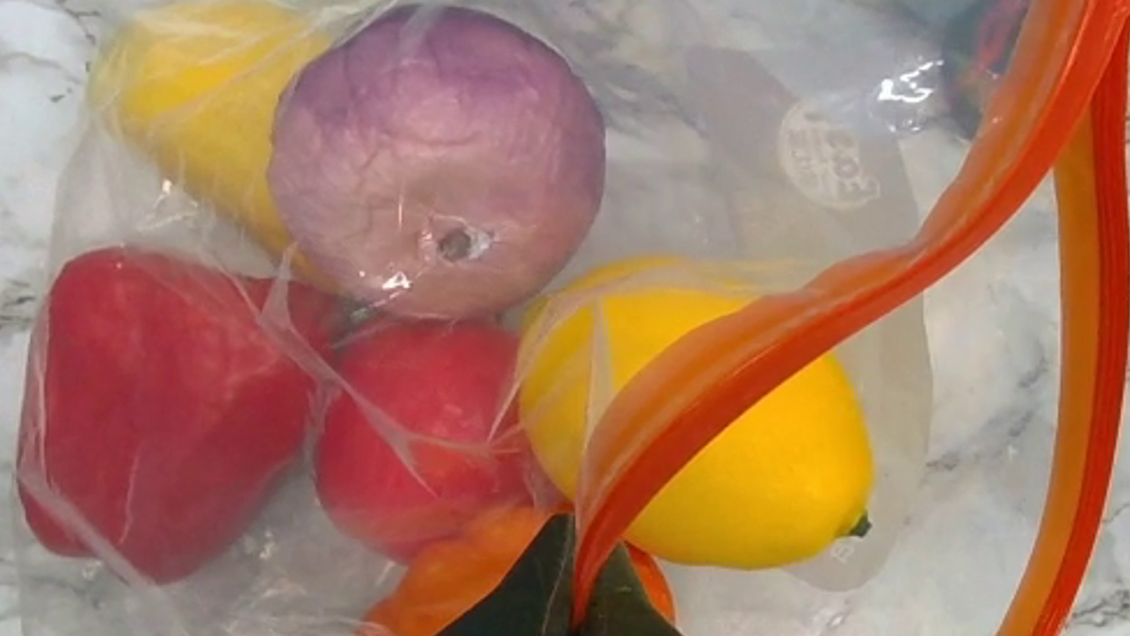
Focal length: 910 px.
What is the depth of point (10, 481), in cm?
27.3
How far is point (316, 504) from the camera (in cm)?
26.2
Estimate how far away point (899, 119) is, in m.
0.33
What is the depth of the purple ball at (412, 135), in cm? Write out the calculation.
Real size ≈ 7.7 cm
Opposite edges: (328, 51), (553, 276)
Size in pixels = √((553 − 328)² + (276 − 51)²) = 318 px
Distance = focal length × real size / size in pixels = 910 × 7.7 / 318 = 22.0 cm
